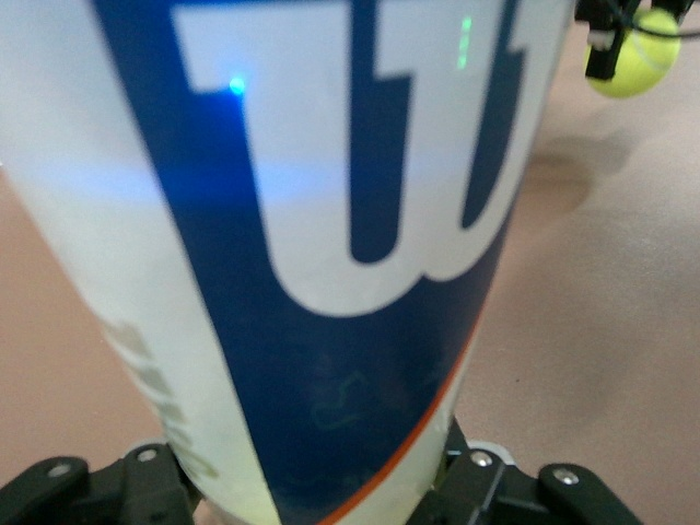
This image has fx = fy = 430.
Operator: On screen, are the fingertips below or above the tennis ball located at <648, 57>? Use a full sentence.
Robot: In the picture, the fingertips are below the tennis ball located at <648, 57>.
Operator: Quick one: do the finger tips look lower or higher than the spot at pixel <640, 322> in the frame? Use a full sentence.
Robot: In the frame, the finger tips appear lower than the spot at pixel <640, 322>.
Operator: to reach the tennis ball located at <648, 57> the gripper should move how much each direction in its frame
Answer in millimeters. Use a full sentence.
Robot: The arm brings its fingertips to the tennis ball located at <648, 57> by translating the gripper 232 millimeters to the right, 206 millimeters up and 172 millimeters forward.
